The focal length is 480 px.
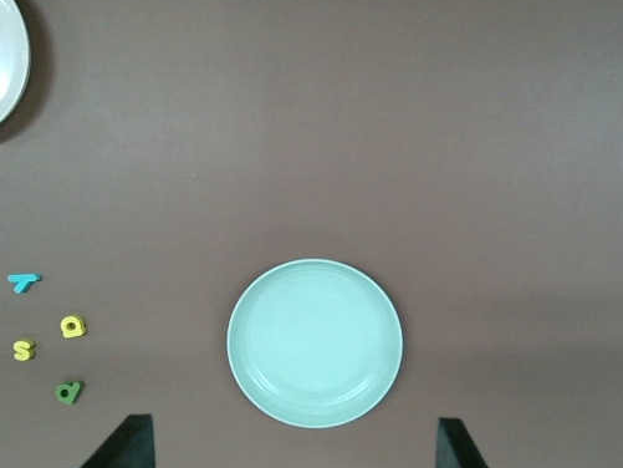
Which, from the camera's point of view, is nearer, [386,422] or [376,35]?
[376,35]

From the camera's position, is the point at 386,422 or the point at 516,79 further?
the point at 386,422

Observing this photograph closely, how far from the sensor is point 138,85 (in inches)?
21.80

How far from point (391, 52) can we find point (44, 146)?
409 millimetres

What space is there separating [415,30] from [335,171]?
175 millimetres

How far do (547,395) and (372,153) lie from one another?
35.0 centimetres

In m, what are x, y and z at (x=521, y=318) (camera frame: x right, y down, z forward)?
(0.243, 0.097, 0.542)

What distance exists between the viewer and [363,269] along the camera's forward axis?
552 mm

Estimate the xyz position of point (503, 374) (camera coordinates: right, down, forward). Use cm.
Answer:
(22.5, 16.5, 54.9)

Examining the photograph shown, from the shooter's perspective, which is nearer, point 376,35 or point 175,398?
point 376,35

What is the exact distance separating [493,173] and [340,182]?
171 millimetres

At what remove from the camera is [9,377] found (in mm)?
599

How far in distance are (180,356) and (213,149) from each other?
24.8 centimetres

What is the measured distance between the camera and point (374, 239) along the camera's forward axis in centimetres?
54.8

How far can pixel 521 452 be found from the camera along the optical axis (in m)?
0.555

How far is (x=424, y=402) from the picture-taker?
560mm

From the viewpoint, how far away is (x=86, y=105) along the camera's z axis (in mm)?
561

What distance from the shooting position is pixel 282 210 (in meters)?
0.554

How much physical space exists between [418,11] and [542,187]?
0.774 feet

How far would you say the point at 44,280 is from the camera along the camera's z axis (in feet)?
1.918

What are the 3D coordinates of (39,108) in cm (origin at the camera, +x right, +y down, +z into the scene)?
(-31.1, -14.3, 56.5)
